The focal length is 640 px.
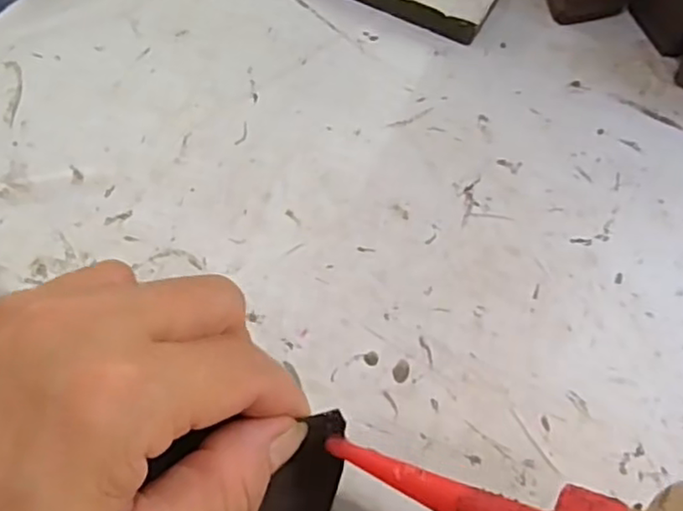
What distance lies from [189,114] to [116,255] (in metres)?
0.14

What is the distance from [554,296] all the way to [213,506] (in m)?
0.36

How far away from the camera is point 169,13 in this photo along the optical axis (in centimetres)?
56.6

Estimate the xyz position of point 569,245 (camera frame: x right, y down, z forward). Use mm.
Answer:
(167, -9, 494)

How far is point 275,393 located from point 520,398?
297 mm

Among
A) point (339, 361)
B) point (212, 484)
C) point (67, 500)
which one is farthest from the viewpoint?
point (339, 361)

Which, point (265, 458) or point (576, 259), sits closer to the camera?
point (265, 458)

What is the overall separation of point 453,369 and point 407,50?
0.30 metres

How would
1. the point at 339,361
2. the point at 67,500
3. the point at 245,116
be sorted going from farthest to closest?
the point at 245,116, the point at 339,361, the point at 67,500

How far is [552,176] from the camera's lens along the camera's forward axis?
52.6 cm

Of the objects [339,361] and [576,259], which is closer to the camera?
[339,361]

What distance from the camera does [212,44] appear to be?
1.816 feet

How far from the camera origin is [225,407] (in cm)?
15.6

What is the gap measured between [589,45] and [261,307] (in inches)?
15.95

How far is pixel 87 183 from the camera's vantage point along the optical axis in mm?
466

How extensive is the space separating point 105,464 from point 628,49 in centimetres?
61.9

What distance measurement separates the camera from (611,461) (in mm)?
422

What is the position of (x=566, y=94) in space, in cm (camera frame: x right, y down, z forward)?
(19.6, -14.2, 57.4)

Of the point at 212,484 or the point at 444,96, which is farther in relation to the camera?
the point at 444,96

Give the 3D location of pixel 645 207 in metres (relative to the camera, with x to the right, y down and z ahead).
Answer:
(0.233, -0.038, 0.518)

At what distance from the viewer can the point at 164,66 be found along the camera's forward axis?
0.53 meters

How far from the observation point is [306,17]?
23.04 inches

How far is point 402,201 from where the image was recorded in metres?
0.49
